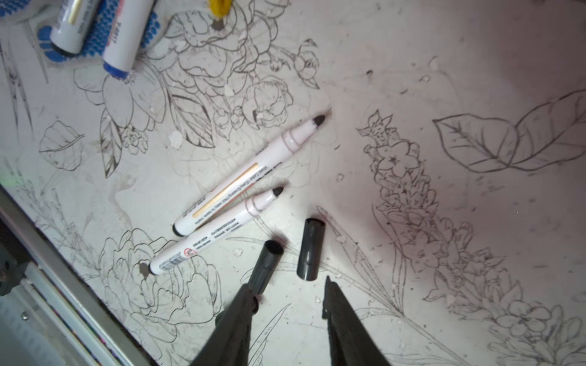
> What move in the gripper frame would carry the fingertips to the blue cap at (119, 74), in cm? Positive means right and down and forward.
[-10.6, -8.4, 8.6]
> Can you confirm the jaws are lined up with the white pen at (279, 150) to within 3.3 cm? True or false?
False.
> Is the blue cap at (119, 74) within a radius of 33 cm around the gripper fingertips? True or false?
True.
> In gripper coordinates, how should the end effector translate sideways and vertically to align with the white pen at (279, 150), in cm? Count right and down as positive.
[-0.3, -4.8]
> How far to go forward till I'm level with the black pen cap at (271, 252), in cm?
3.6
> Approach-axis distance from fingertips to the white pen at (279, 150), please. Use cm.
4.9
